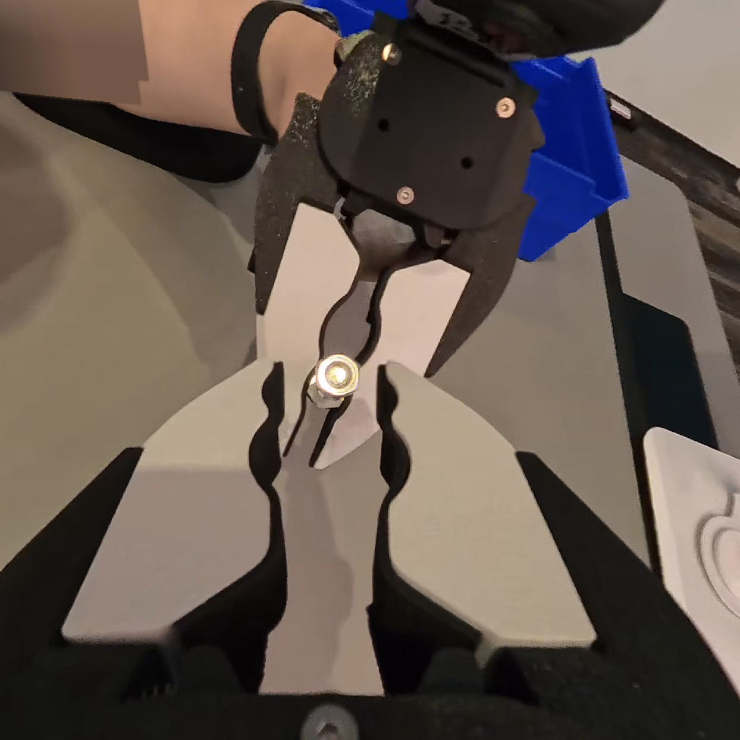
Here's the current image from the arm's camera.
Looking through the camera, the point at column 125, row 435 is about 26.4 cm away.
Of the point at column 616, row 381 and the point at column 667, row 114, the more distant from the viewpoint is the point at column 667, row 114.
Going straight from the point at column 340, row 367 to the point at column 667, row 114 covers 342.8 cm.
